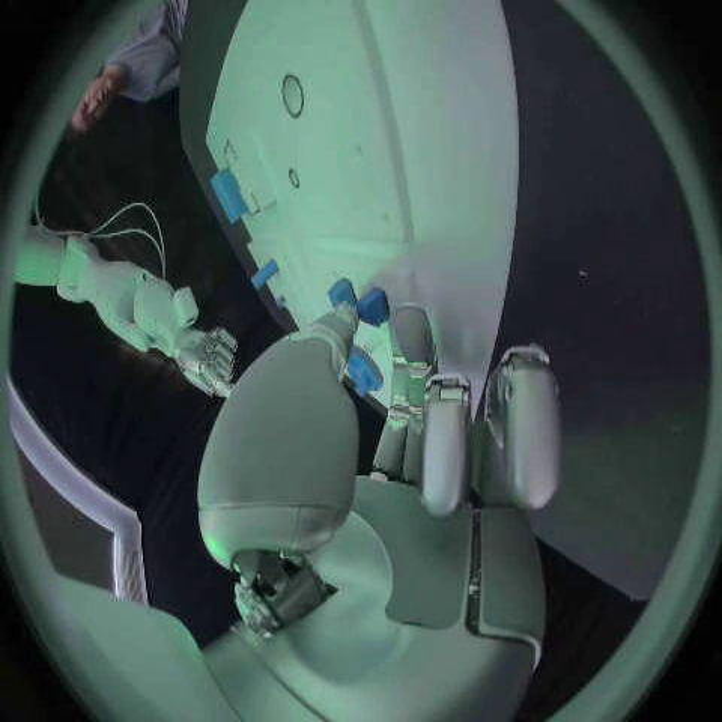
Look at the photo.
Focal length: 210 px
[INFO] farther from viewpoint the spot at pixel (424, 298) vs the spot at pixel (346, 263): the spot at pixel (346, 263)
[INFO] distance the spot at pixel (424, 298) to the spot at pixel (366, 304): 1.5 in
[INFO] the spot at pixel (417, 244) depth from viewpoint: 4.0 in
